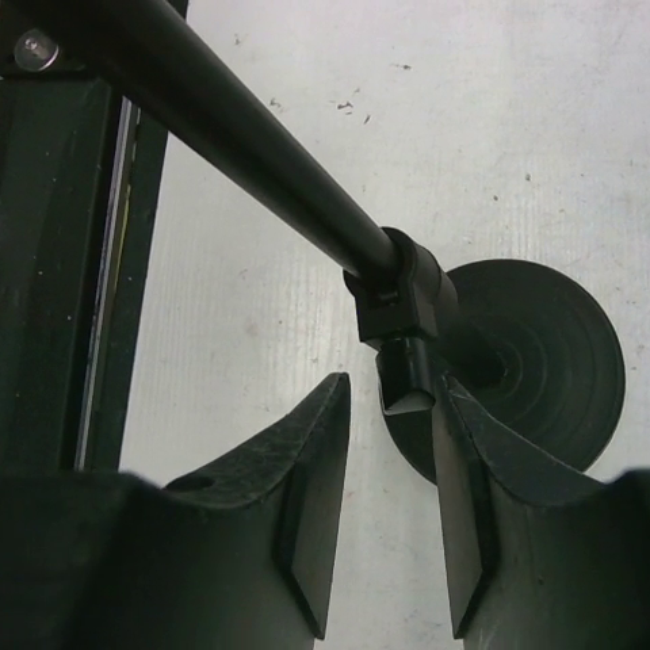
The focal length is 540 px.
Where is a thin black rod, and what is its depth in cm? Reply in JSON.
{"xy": [142, 48], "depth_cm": 5.7}
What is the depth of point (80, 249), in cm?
31.4
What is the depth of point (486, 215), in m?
0.289
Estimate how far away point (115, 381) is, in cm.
30.1
